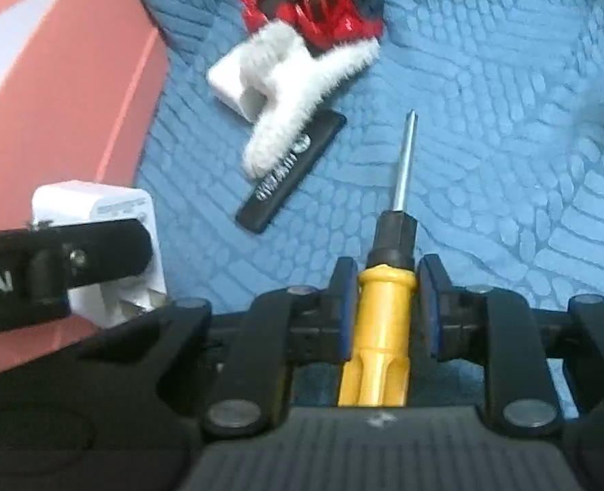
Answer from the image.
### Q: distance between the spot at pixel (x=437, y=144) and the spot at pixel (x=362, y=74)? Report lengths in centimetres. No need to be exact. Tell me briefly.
~8 centimetres

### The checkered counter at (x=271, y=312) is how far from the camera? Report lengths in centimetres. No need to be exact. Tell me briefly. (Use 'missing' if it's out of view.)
missing

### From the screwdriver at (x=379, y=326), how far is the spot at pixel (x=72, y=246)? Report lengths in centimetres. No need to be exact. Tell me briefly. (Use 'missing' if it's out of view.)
Roughly 9 centimetres in a straight line.

